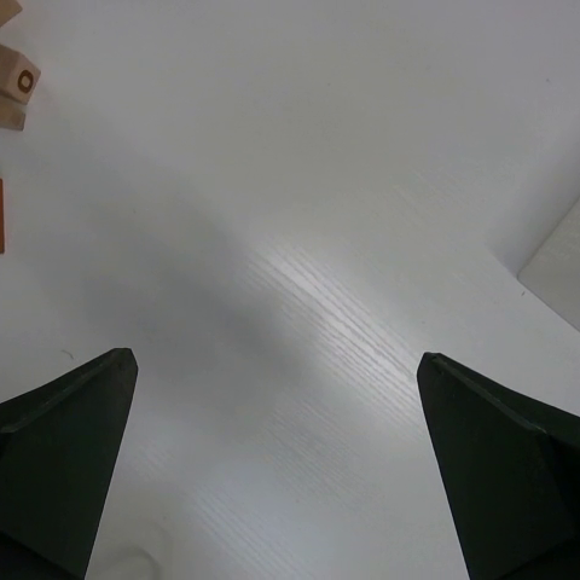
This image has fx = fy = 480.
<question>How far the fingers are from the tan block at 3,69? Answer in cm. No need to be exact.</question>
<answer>34</answer>
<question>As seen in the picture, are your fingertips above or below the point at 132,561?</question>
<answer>above</answer>
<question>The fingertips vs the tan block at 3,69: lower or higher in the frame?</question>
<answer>lower</answer>
